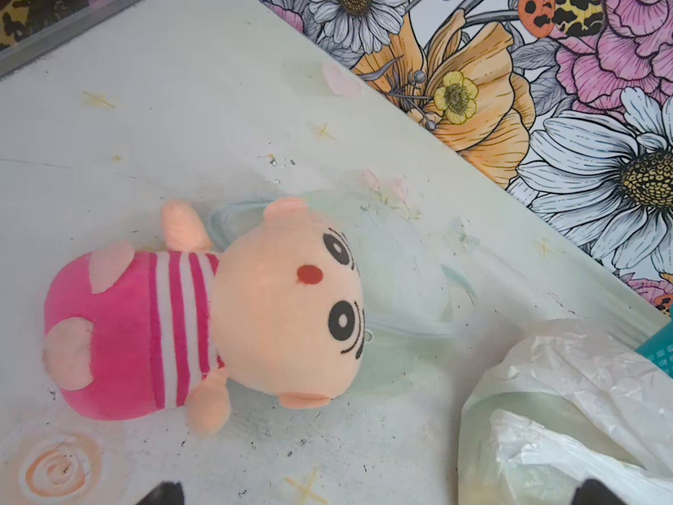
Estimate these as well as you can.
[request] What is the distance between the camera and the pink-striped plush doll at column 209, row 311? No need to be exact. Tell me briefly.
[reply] 22 centimeters or so.
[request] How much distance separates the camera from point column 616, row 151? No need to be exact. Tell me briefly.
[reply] Roughly 48 centimeters from the viewpoint.
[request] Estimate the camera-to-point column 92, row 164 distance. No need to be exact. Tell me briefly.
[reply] 31 centimeters or so.
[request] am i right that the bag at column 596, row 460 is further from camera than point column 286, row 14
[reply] No
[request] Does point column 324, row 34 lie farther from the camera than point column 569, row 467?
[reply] Yes
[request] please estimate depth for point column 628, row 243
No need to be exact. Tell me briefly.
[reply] Close to 56 centimeters.
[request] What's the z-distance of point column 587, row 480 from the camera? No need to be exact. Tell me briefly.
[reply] Its depth is about 8 centimeters.
